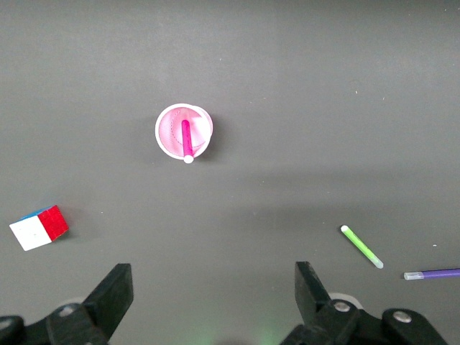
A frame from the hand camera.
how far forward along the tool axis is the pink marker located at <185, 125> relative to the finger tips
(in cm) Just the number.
34.1
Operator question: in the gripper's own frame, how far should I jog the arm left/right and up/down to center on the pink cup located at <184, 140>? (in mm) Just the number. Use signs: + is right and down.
[-70, -94]
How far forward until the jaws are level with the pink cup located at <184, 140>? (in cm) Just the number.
31.2
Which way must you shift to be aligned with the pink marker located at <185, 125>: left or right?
left
